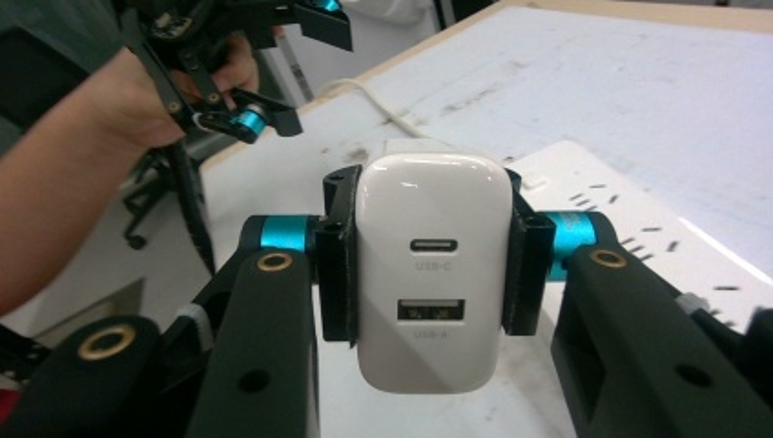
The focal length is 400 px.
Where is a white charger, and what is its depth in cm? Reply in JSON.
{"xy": [432, 207], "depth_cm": 8.6}
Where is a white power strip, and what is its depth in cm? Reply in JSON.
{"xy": [569, 181], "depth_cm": 23.7}
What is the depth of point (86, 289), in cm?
148.9
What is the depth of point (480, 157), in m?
0.09
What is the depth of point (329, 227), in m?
0.09
